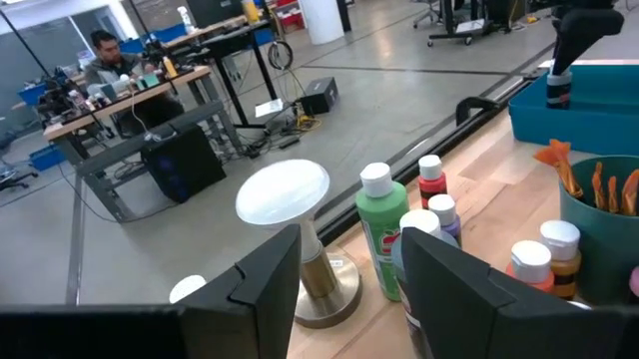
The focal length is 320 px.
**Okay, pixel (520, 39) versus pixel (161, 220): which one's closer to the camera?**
That's pixel (161, 220).

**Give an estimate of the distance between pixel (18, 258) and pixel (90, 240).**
~0.64 meters

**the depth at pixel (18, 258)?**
Estimated at 2.56 meters.

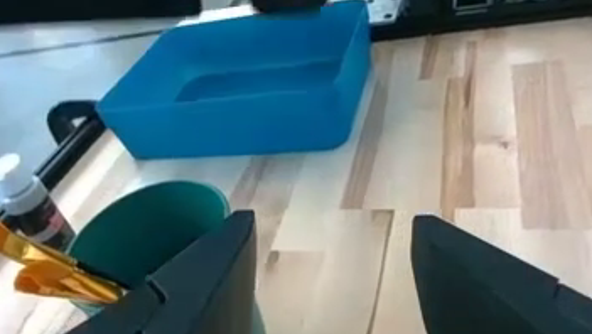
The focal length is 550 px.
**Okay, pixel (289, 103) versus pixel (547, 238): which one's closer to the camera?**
That's pixel (547, 238).

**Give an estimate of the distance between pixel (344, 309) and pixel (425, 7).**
~0.38 meters

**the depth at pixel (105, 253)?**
Estimated at 0.29 meters.

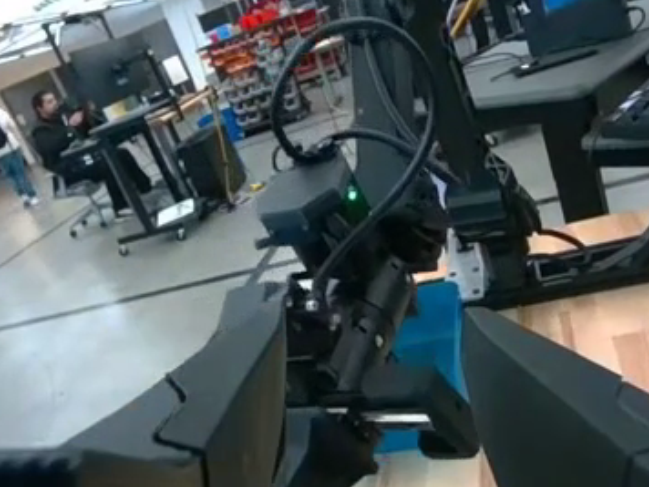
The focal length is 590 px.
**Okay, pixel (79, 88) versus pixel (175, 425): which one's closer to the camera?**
That's pixel (175, 425).

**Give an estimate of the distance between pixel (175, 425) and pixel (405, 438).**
~0.51 meters

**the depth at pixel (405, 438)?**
Estimated at 0.54 meters.

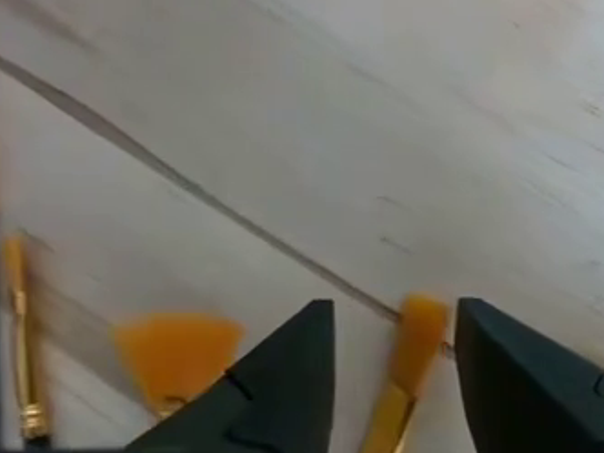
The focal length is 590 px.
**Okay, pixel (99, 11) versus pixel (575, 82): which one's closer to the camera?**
That's pixel (575, 82).

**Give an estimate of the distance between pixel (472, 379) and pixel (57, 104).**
~0.10 meters

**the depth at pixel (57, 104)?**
Estimated at 0.13 meters.

